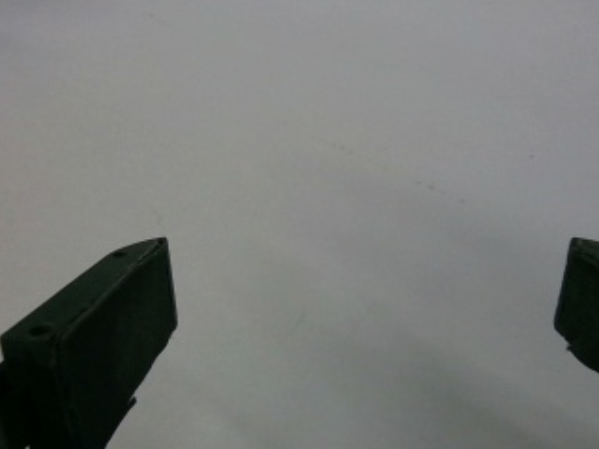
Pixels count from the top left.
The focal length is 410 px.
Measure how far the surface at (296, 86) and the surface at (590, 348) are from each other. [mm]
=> Around 192 millimeters
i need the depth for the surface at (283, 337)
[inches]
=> Around 5.4 inches
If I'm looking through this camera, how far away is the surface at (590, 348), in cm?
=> Around 7.6 centimeters
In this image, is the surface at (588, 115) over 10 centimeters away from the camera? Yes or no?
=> Yes
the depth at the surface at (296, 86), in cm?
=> Around 22.8 centimeters
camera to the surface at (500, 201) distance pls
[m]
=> Around 0.164 meters
